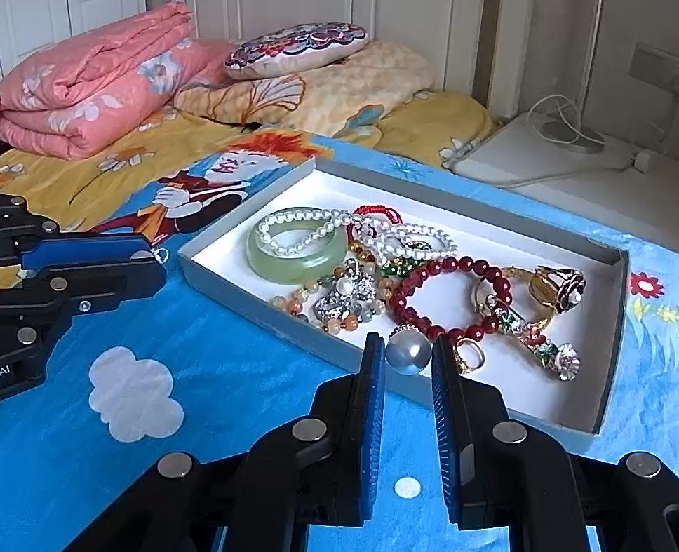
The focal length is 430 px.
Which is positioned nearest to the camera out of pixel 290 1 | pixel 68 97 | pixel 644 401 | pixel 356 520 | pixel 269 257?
pixel 356 520

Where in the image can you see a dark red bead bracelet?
[444,295]

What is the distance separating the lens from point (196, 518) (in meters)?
0.066

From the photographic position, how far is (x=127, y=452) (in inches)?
8.54

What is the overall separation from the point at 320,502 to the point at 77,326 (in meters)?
0.296

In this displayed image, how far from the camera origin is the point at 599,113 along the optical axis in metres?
0.838

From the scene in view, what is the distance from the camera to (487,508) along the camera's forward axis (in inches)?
2.54

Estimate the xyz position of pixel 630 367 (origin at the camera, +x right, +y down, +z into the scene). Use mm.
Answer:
(188, 64, 233)

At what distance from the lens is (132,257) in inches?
6.60

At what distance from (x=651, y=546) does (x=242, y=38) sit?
5.633 ft

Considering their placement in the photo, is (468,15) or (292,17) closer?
(468,15)

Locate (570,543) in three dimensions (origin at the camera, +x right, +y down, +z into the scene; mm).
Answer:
(31, 40, 48)

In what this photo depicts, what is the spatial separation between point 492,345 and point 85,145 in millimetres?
1010

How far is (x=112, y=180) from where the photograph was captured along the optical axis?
789mm

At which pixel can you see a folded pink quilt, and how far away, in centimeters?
(100, 81), 87.9 centimeters

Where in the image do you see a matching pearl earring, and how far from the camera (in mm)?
(408, 351), 121 mm

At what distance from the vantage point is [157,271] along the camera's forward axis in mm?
171

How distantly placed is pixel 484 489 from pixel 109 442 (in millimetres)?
234

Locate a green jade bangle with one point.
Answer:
[300, 269]

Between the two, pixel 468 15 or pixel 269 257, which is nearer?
pixel 269 257

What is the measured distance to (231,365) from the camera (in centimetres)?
26.3

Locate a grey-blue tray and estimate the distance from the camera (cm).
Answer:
(609,339), 23.2 cm
